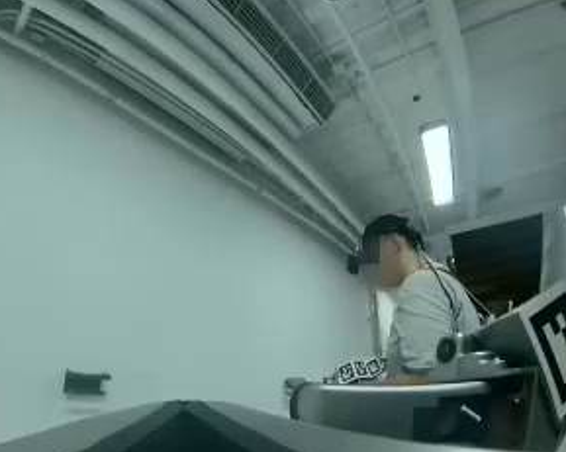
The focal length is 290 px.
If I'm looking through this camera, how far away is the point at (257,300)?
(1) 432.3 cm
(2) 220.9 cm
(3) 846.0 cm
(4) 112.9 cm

(2)

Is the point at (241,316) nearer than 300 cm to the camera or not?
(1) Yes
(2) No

(1)

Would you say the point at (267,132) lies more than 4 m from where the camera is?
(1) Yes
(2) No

(2)

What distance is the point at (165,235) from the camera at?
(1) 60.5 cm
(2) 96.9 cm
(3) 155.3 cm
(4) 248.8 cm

(3)

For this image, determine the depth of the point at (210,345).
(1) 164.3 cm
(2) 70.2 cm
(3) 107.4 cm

(1)

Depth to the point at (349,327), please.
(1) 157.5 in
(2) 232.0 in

(1)

